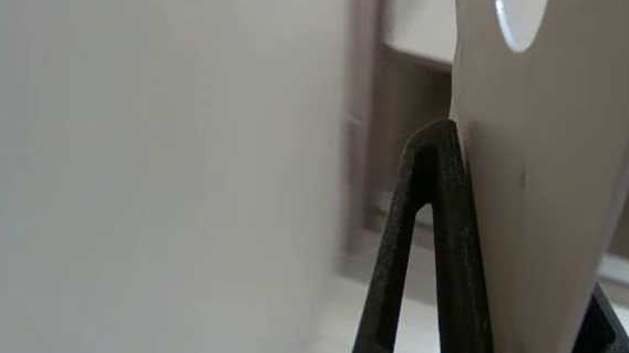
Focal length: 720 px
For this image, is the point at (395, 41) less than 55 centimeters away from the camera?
No
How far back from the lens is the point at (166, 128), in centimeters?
59.5 centimeters.
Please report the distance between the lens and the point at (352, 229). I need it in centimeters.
It's 124.9 centimeters away.
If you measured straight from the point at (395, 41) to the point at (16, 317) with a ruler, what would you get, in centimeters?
About 74.3 centimeters apart.
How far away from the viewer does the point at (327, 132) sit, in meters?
1.011 meters, roughly.
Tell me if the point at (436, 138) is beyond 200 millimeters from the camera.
No
